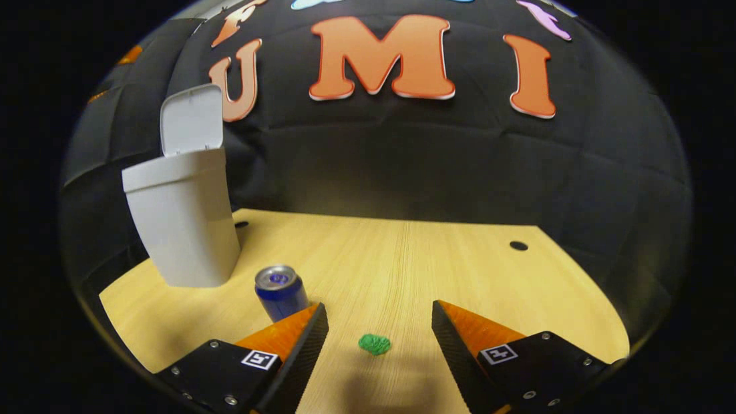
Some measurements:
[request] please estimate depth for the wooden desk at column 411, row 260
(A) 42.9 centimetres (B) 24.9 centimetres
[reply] (A) 42.9 centimetres
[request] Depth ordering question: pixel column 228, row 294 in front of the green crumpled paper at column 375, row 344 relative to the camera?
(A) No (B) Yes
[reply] (A) No
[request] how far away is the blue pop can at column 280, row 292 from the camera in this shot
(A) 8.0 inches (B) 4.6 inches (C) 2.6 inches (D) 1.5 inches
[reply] (A) 8.0 inches
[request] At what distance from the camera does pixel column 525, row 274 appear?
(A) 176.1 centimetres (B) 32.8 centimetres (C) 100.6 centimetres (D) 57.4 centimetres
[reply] (B) 32.8 centimetres
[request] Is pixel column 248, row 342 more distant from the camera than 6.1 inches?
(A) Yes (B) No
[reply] (B) No
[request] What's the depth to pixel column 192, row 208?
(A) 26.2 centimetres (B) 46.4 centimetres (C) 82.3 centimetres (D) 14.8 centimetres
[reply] (A) 26.2 centimetres
